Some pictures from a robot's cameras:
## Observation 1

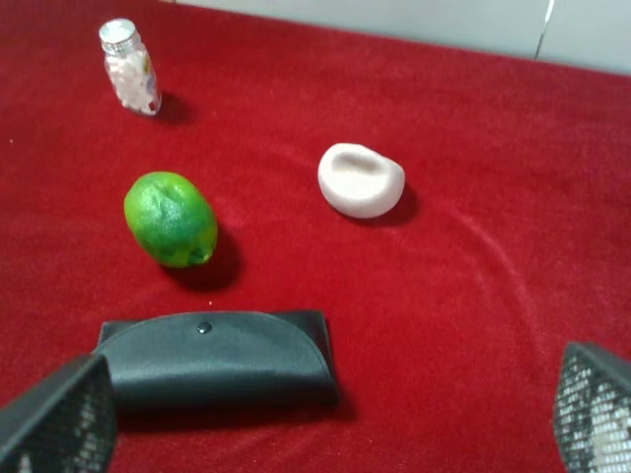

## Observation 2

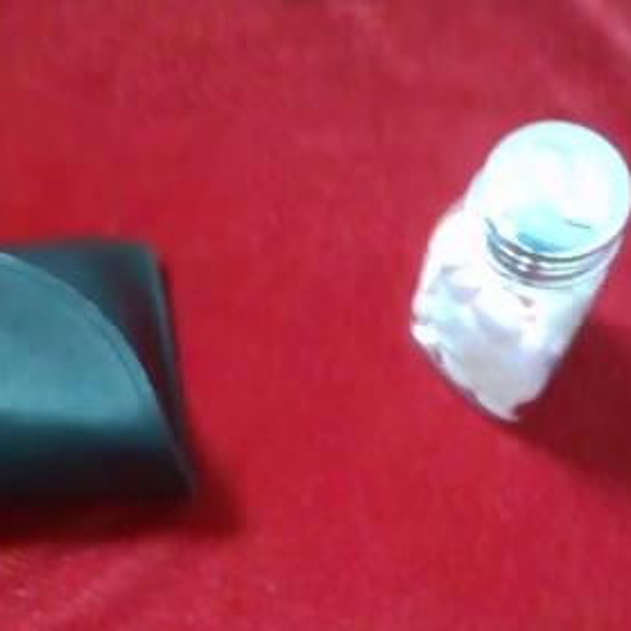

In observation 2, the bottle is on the right.
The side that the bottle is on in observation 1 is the left.
